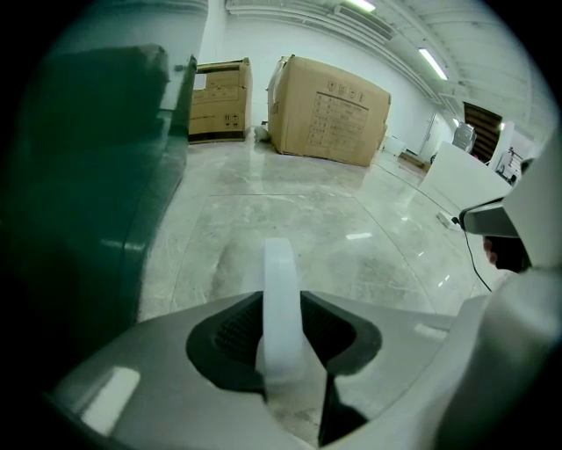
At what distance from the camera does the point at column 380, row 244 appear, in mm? 232mm.
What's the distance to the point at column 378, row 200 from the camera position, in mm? 374mm.
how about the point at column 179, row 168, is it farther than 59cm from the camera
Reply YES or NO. NO.
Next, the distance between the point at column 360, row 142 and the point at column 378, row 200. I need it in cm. 42.3cm.
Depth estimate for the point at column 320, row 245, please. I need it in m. 0.215m.
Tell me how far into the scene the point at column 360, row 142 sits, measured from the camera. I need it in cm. 56.9cm.
